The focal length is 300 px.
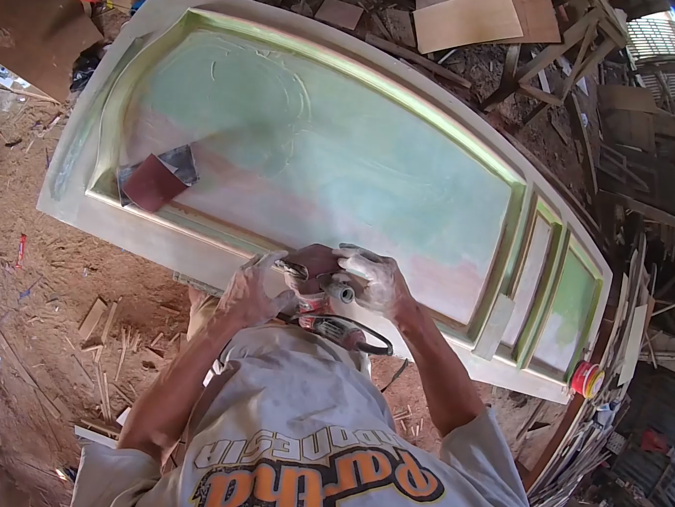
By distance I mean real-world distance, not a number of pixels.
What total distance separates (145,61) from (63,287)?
1279mm

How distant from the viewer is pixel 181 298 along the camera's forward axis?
1.30m

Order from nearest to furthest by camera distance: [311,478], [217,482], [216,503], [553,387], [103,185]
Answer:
[216,503], [217,482], [311,478], [103,185], [553,387]

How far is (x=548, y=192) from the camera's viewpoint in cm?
91.1

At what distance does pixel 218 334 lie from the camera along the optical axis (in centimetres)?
41.9

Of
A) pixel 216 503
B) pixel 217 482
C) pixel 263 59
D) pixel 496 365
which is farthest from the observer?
pixel 496 365

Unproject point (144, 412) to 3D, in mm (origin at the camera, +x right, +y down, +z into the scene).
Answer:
(-265, 220, 312)

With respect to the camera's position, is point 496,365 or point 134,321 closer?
point 496,365

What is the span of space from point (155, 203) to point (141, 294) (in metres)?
0.94

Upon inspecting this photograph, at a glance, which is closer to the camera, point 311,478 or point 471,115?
point 311,478

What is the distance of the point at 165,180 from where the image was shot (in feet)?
1.73

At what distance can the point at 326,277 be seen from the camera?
0.53 meters

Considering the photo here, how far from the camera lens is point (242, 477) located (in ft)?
0.63

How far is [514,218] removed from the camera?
86.7 centimetres

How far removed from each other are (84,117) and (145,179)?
31.3 cm

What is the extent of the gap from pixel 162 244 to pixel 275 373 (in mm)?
398

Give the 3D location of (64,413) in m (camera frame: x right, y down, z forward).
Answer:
(-1.660, 0.961, 1.062)

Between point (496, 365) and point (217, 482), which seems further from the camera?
point (496, 365)

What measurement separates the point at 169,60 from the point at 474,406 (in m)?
0.98

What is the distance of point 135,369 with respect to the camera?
4.040ft

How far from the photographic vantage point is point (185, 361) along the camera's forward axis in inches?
14.84

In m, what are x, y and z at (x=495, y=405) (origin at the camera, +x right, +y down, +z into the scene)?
(1.313, 1.154, 1.940)

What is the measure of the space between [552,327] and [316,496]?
127.3 centimetres
